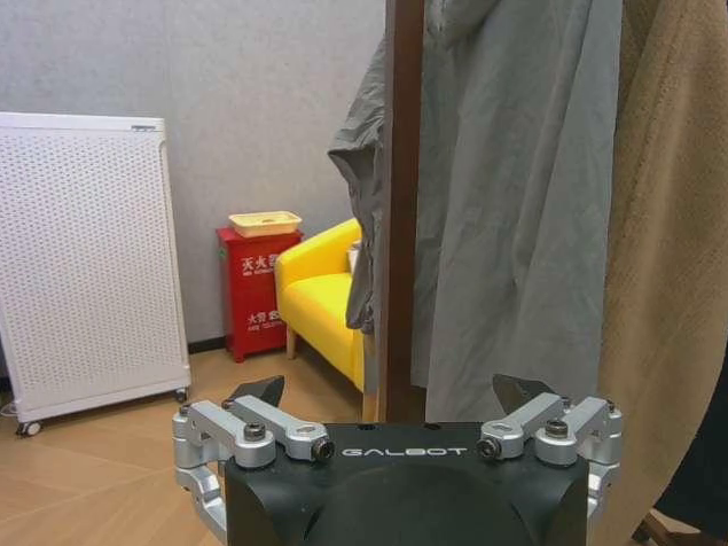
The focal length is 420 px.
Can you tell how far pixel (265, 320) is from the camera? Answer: 1.95 metres
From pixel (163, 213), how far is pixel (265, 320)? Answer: 0.68 metres
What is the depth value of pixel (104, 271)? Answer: 1.46 metres
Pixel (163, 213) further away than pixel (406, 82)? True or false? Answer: true
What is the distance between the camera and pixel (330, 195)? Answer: 2.09 metres
